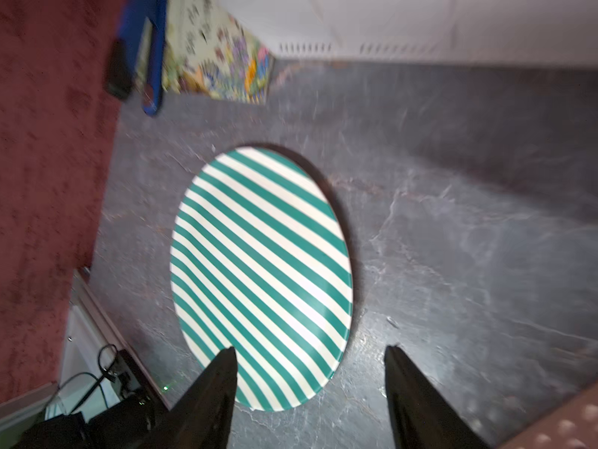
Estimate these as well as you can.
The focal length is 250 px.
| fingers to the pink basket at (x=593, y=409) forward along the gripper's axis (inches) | 0.7 |
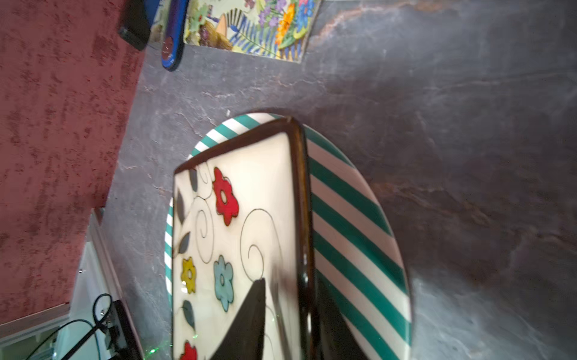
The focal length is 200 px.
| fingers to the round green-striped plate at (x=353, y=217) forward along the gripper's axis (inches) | 1.6 |
